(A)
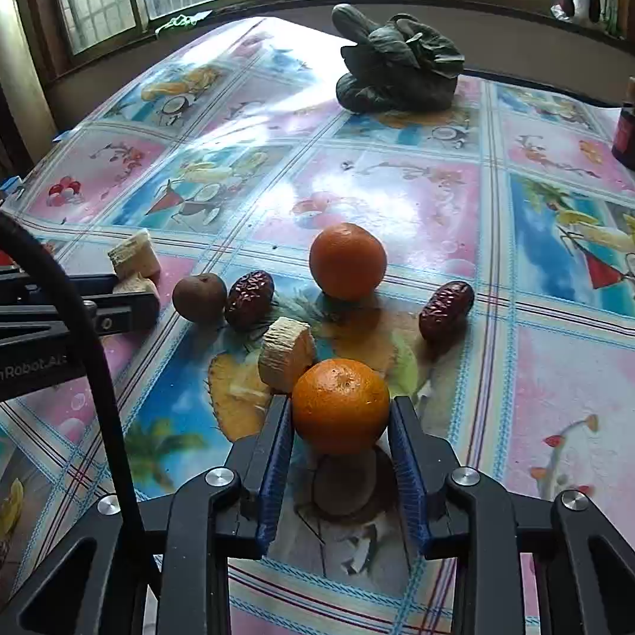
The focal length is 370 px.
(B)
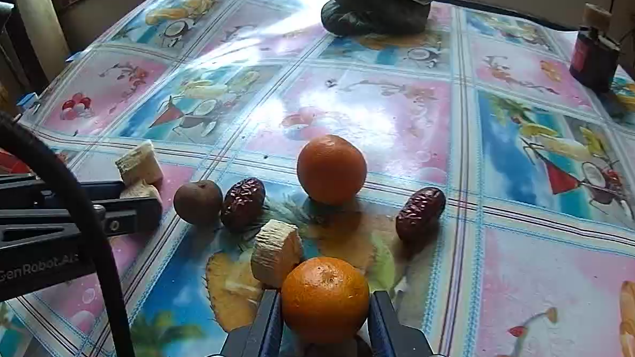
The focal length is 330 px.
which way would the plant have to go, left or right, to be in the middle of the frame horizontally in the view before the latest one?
Right

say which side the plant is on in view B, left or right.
Left

